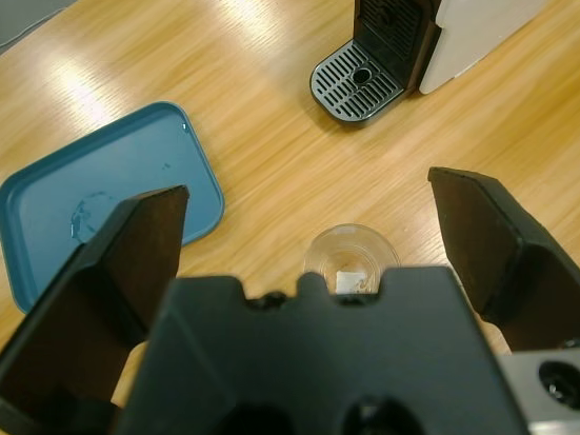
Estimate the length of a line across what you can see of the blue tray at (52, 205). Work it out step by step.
Real size ≈ 23.6 cm
Edge pixels: (2, 248), (205, 157)
Size in the image = sqrt((205 - 2)^2 + (248 - 157)^2) = 222 px
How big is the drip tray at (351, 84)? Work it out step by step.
Real size ≈ 7.4 cm
Edge pixels: (329, 111), (377, 63)
Size in the image = sqrt((377 - 329)^2 + (111 - 63)^2) = 68 px
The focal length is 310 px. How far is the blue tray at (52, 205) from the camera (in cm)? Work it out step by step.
Distance from the camera = focal length * real size / size in the image = 310 * 23.6 / 222 = 33.0 cm
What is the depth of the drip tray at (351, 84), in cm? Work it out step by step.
Distance from the camera = focal length * real size / size in the image = 310 * 7.4 / 68 = 33.7 cm
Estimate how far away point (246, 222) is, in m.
0.325
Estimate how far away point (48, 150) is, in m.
0.368
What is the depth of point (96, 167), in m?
0.354
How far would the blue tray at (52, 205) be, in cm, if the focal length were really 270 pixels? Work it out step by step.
Distance from the camera = focal length * real size / size in the image = 270 * 23.6 / 222 = 28.7 cm
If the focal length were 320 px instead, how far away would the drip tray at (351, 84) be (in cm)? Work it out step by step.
Distance from the camera = focal length * real size / size in the image = 320 * 7.4 / 68 = 34.8 cm
